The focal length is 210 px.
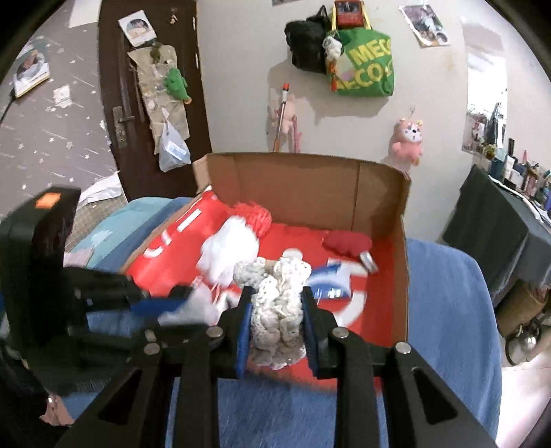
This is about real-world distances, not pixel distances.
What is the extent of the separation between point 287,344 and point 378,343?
0.152 meters

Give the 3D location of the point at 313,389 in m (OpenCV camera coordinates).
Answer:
(0.037, 0.151, 0.172)

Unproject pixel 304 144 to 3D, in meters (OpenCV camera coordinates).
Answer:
(0.172, -0.577, 1.196)

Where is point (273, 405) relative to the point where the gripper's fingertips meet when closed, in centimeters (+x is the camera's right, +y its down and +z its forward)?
(-0.3, 12.7, 3.2)

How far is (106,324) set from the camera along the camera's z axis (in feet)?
0.750

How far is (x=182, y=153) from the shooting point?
110.1 centimetres

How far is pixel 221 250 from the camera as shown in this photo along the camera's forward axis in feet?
0.845

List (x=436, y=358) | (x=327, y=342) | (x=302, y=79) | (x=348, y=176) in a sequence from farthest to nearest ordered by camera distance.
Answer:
(x=302, y=79) → (x=348, y=176) → (x=436, y=358) → (x=327, y=342)

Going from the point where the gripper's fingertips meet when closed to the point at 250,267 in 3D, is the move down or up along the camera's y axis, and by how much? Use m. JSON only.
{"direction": "up", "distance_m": 0.020}

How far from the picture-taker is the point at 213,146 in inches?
59.55

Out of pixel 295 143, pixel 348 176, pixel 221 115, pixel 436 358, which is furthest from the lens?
pixel 221 115

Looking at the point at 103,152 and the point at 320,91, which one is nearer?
the point at 103,152

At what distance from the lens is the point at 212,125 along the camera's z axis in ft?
4.575

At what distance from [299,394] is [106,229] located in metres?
0.620

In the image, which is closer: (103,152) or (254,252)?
(254,252)

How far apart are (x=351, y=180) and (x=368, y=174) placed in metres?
0.028

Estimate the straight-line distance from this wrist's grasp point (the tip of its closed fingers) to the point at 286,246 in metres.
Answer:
0.216

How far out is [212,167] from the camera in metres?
0.373

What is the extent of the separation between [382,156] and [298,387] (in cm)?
119.0

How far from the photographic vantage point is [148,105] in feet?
2.861

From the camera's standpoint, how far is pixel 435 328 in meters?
0.197

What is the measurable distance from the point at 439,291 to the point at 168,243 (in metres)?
0.438

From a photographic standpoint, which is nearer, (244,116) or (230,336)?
(230,336)

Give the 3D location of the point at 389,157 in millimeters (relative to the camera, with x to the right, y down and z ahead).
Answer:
(633, -458, 995)

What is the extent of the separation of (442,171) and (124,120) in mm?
1800

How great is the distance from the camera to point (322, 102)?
979 millimetres

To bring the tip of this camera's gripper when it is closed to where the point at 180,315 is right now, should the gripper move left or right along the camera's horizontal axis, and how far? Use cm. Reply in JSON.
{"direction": "left", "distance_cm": 7.5}
